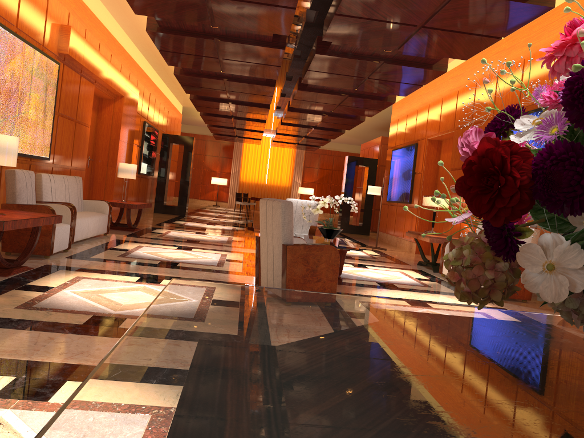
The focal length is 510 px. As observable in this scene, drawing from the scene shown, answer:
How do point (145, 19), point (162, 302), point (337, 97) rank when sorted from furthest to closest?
point (337, 97) > point (145, 19) > point (162, 302)

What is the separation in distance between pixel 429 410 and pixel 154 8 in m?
6.94

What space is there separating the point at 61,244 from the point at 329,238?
3235 millimetres

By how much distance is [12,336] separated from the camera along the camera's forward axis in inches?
118

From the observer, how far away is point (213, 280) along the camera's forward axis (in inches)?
216

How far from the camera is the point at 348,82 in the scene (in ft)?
31.7

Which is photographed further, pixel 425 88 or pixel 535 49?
pixel 425 88

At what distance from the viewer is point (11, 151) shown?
460 centimetres

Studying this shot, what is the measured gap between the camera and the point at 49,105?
727cm

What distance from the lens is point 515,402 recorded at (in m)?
0.75

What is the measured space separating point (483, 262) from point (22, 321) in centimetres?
333

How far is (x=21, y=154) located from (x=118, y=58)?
4845mm

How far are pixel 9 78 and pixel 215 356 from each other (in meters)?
6.40

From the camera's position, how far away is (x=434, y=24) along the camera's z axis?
6.16 metres

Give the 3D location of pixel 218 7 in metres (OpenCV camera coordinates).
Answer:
(-0.93, -2.43, 6.42)

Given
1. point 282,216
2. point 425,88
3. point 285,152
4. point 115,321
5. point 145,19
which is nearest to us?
point 115,321

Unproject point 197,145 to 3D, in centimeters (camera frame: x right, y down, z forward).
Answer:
(-513, -290, 2728)

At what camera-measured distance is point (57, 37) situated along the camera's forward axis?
7.42m

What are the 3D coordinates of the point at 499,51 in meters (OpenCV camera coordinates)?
(3.47, -2.48, 8.47)

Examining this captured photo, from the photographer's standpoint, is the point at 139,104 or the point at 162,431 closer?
the point at 162,431

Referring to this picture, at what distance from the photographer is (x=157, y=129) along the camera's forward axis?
15822mm

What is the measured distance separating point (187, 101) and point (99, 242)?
12.8 m

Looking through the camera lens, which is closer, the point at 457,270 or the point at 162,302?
the point at 457,270
